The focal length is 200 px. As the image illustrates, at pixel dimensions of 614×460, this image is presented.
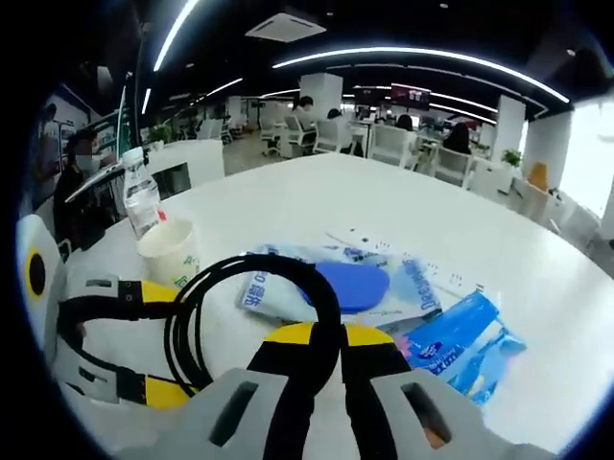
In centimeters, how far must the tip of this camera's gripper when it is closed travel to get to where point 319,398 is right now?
8.6

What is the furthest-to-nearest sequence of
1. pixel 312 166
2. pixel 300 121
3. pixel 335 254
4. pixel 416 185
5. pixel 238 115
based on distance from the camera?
pixel 238 115 > pixel 300 121 > pixel 312 166 > pixel 416 185 > pixel 335 254

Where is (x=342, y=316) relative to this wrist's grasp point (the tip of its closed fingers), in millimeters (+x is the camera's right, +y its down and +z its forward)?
(7, 29, 62)

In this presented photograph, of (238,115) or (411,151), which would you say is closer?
(411,151)

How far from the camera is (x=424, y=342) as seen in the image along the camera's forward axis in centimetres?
11.5

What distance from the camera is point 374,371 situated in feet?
0.201

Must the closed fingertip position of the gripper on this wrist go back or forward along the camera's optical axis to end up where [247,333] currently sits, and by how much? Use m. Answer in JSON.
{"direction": "forward", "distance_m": 0.049}

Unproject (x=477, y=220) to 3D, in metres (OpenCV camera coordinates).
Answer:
(0.400, -0.030, 0.423)

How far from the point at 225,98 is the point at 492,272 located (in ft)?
20.449

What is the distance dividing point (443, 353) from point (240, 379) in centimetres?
12.0

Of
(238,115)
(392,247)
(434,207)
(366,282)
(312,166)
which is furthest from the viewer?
(238,115)

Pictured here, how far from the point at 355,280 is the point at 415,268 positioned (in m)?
0.080

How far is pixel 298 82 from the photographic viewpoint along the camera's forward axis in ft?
13.523

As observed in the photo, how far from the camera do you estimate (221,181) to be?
1.893 feet

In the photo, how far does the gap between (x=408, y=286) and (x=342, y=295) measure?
0.261ft

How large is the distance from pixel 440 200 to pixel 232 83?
19.762ft

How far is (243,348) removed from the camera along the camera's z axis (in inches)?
6.40

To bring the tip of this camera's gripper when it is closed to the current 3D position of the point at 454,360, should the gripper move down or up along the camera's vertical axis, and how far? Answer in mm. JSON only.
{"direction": "down", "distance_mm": 27}

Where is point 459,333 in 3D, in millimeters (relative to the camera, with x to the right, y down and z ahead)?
(97, 73, 109)

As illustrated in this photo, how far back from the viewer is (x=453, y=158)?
6.656 feet

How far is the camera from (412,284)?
0.712 feet

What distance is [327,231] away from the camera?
0.349 meters

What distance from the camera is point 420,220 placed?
1.313 feet

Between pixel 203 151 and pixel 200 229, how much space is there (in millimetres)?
1710

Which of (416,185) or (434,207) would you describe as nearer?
(434,207)

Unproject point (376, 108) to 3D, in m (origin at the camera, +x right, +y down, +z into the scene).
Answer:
(1.125, -2.700, 3.733)

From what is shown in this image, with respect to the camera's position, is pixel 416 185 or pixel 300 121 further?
pixel 300 121
